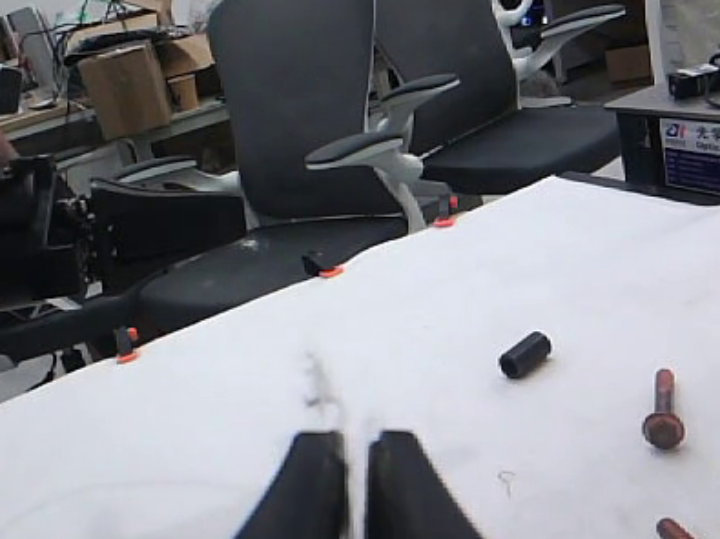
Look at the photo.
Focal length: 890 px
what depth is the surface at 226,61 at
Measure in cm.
179.2 cm.
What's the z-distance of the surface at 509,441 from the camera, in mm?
502 mm.
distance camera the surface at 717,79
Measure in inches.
34.0 in.
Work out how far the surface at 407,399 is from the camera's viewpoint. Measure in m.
0.576 m.
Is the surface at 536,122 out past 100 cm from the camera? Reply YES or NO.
YES.
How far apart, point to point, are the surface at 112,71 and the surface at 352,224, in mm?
913 mm.
